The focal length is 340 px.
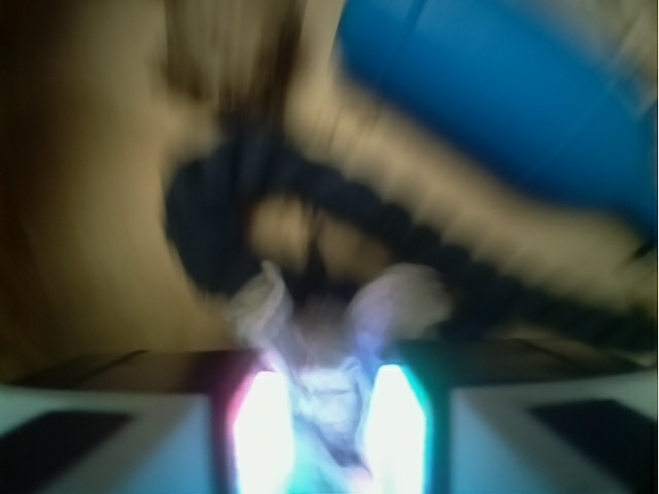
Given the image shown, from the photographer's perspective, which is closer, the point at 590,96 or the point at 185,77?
the point at 590,96

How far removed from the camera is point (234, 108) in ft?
0.319

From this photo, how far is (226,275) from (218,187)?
1.03 inches

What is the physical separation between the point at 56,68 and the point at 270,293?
0.316ft

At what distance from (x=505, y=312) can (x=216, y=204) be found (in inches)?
3.60

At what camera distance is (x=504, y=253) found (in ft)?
0.318

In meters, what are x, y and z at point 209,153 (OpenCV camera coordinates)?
(-0.030, -0.029, 0.099)

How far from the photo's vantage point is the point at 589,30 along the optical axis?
8.5 cm

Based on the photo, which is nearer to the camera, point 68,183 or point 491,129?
point 491,129

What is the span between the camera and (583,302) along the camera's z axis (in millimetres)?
96

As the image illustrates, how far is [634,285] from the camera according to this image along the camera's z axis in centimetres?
9.3

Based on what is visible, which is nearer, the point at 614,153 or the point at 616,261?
the point at 614,153

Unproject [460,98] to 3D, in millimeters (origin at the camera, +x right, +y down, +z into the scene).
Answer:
(33, -34, 74)

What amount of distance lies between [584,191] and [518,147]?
0.070ft

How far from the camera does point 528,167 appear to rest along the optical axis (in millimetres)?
78

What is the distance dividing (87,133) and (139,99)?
2.0cm

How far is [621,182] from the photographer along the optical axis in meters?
0.075

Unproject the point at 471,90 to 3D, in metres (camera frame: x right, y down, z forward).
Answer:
(0.035, -0.035, 0.072)

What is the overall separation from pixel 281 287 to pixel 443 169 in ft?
0.190

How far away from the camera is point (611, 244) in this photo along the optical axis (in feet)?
0.305

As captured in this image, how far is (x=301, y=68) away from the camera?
0.095m
